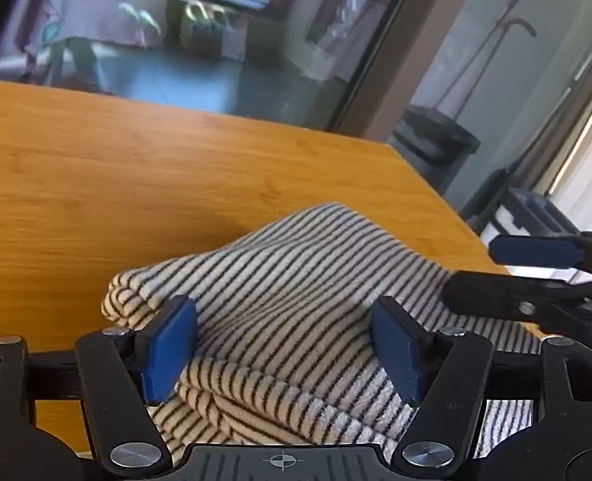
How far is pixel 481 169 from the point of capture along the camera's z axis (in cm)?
146.5

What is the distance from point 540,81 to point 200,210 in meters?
1.403

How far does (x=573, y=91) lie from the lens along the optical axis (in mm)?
1256

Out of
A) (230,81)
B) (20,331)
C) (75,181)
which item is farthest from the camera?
(230,81)

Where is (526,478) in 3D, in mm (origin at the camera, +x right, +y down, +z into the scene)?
(32, 33, 57)

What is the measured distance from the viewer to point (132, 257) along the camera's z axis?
22.3cm

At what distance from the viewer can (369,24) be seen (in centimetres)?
77.8

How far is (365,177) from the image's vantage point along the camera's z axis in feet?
1.366

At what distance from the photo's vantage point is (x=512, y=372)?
0.088 meters

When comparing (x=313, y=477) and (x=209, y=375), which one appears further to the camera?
(x=209, y=375)

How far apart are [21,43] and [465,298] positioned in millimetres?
605

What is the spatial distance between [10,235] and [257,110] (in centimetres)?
65.1

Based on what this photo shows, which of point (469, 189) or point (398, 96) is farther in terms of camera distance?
point (469, 189)

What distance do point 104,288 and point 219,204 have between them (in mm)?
103

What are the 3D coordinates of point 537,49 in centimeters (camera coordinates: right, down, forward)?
(74.7, -56.9, 131.0)

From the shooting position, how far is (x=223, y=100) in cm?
75.8

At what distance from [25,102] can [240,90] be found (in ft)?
1.695

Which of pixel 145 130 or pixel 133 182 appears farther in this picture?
pixel 145 130

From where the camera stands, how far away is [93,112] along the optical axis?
304 mm

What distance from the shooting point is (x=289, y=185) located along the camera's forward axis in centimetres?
34.6

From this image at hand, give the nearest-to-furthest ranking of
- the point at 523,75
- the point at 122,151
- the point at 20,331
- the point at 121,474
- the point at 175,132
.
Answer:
the point at 121,474
the point at 20,331
the point at 122,151
the point at 175,132
the point at 523,75

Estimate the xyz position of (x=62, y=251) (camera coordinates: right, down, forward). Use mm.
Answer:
(-104, 7, 205)

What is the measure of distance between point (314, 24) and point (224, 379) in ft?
2.351
